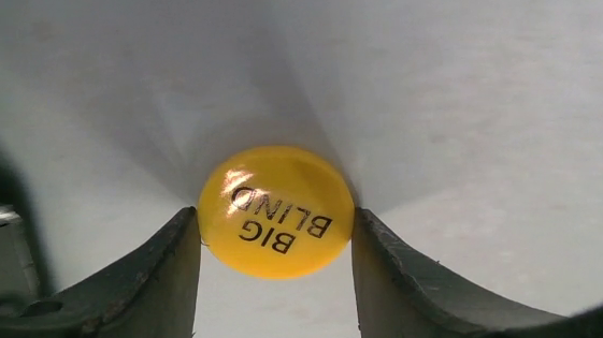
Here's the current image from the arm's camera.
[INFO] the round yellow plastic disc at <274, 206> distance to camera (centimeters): 14
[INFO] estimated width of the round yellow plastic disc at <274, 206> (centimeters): 5
